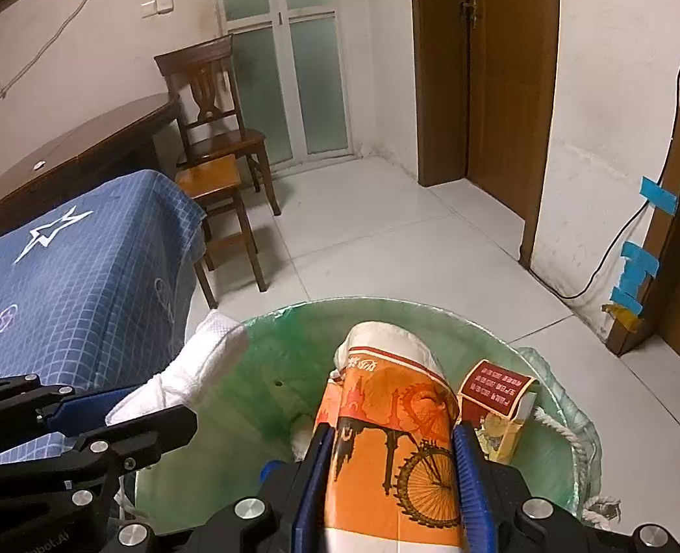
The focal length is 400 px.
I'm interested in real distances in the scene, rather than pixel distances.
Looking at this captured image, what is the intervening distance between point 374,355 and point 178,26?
233.3 centimetres

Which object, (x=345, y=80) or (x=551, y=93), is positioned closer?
(x=551, y=93)

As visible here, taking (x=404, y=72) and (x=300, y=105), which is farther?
(x=300, y=105)

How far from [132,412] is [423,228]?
1697 mm

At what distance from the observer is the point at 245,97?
2184 millimetres

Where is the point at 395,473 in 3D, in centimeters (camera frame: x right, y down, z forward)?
(1.3, 4.9, 9.1)

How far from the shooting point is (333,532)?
77 mm

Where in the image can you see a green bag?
(551, 382)

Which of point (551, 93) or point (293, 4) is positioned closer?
point (551, 93)

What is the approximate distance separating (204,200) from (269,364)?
1.193 m

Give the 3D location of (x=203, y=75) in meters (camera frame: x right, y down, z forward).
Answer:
(-0.762, -1.100, 1.882)

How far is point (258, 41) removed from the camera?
6.619 feet

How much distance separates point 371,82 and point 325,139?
1.571ft

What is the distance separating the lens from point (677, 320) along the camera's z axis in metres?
0.931

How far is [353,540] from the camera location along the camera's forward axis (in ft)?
0.246

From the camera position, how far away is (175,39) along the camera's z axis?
1776 mm

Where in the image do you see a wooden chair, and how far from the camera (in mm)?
(214, 135), 2140 mm

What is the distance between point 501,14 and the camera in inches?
53.82

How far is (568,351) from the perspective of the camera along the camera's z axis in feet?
3.577
